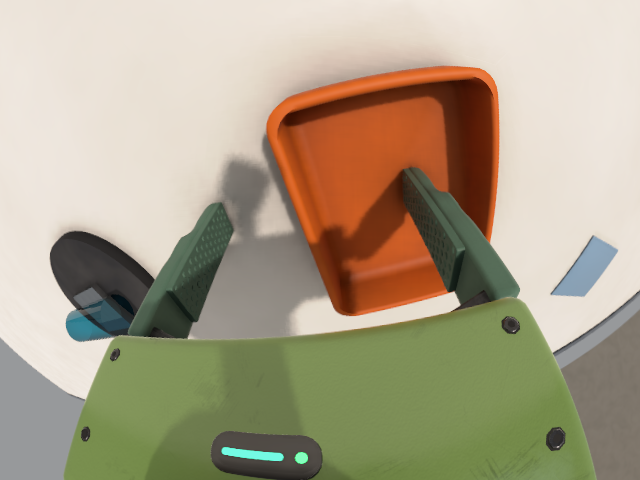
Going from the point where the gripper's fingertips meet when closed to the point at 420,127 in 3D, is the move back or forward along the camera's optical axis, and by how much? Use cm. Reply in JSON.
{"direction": "back", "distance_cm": 2.6}

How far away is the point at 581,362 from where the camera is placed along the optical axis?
3.440m

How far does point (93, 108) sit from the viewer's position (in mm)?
102

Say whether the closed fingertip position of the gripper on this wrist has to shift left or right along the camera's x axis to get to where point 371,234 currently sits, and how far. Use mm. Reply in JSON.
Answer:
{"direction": "right", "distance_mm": 36}

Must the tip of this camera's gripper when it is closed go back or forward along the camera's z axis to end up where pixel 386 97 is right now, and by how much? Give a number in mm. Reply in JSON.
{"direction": "back", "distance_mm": 35}

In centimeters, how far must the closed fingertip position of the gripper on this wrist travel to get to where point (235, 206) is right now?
4.7

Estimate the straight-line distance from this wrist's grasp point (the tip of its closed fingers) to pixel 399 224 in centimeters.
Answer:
5.6

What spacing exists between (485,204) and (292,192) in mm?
99

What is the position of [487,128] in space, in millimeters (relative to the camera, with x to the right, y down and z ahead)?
(75, -50, 93)

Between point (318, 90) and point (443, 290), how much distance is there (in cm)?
13.4

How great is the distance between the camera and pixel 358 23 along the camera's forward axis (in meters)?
0.091

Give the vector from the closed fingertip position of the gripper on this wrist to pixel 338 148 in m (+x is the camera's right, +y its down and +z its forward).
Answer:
(0.014, -0.024, -0.019)

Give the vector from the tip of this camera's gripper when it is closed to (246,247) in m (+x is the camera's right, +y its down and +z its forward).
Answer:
(-0.044, 0.027, 0.024)

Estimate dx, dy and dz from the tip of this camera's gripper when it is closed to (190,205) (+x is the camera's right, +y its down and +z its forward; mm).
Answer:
(-76, 1, 3)

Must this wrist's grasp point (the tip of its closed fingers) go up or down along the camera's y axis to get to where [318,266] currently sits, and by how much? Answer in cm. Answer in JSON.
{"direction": "down", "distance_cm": 3.6}

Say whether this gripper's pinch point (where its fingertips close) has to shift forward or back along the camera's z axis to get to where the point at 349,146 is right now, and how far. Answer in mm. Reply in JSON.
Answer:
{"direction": "back", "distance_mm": 19}

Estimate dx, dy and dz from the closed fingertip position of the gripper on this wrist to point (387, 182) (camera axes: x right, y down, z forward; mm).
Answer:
(42, -10, -7)

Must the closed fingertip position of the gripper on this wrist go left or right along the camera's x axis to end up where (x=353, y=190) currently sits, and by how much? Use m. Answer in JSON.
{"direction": "right", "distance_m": 0.023}

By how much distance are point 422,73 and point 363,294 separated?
0.133 metres

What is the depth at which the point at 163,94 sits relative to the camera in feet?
0.348
